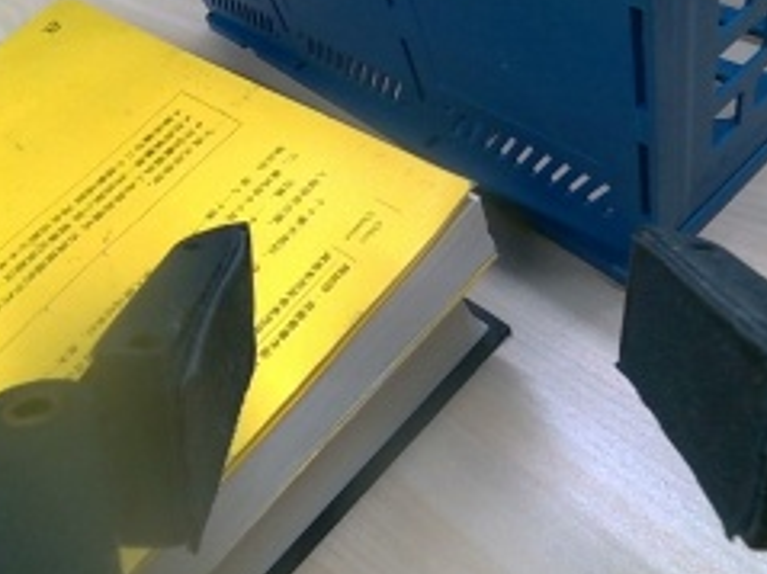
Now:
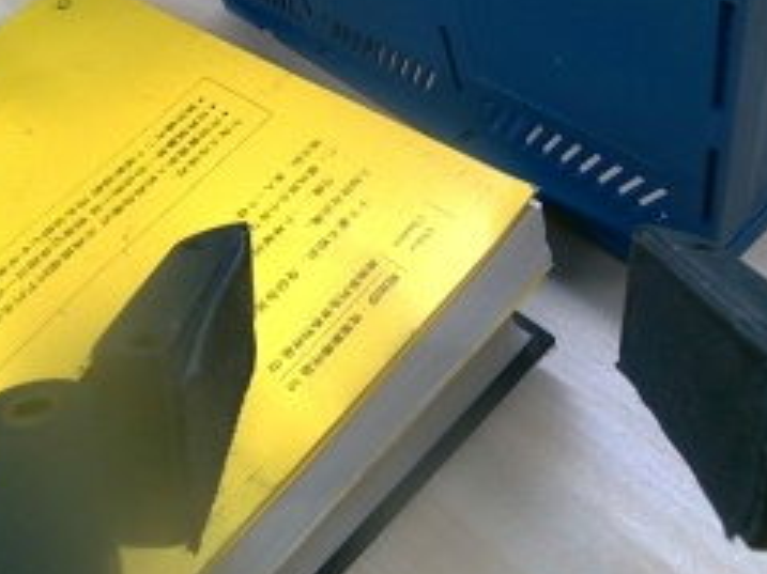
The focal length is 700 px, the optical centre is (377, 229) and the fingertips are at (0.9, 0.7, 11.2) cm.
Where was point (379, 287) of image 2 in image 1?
[331, 276]
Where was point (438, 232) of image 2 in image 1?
[385, 225]
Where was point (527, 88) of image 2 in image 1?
[482, 94]
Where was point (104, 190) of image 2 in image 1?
[86, 198]
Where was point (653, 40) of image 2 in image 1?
[580, 45]
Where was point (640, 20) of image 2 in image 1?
[568, 28]
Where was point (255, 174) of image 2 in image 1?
[224, 179]
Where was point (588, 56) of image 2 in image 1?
[530, 62]
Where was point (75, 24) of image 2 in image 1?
[63, 45]
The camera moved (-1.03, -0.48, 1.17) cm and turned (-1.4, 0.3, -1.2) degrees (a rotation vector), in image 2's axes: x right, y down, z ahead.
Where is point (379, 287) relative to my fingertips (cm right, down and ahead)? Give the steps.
Same point in image 1: (331, 276)
Lens distortion: small
With the camera's turn undone = (331, 276) rotated by (1.4, -0.3, 1.2) degrees = (327, 258)
Parallax in x = 327 − 379 = -52 px
Pixels from centre = 327 − 377 = -50 px
Depth = (focal length × move right − pixels from centre × move ahead) / parallax = (700 × (-1.03) − (-50) × 1.17) / (-52) = (-721 − (-58.5)) / (-52) = -662.5 / (-52) = 12.7 cm
Right of the camera = (x − centre x) × depth / focal length = (379 − 377) × 12.7 / 700 = 0.0 cm
Down from the camera = (y − centre y) × depth / focal length = (287 − 229) × 12.7 / 700 = 1.1 cm
From the fingertips = (right, down, depth) − fingertips = (0.0, 1.1, 12.7) − (0.9, 0.7, 11.2) = (-0.9, 0.4, 1.5) cm
Between the fingers? maybe
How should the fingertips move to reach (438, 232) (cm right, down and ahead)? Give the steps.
Same point in image 1: (385, 225)
Lens distortion: small
With the camera's turn undone = (385, 225) rotated by (1.4, -0.3, 1.2) degrees = (382, 208)
Parallax in x = 382 − 438 = -56 px
Pixels from centre = 382 − 377 = 5 px
Depth = (focal length × move right − pixels from centre × move ahead) / parallax = (700 × (-1.03) − 5 × 1.17) / (-56) = (-721 − 5.85) / (-56) = -726.85 / (-56) = 13.0 cm
Right of the camera = (x − centre x) × depth / focal length = (438 − 377) × 13.0 / 700 = 1.1 cm
Down from the camera = (y − centre y) × depth / focal length = (232 − 229) × 13.0 / 700 = 0.1 cm
From the fingertips = (right, down, depth) − fingertips = (1.1, 0.1, 13.0) − (0.9, 0.7, 11.2) = (0.2, -0.6, 1.8) cm
Between the fingers? no
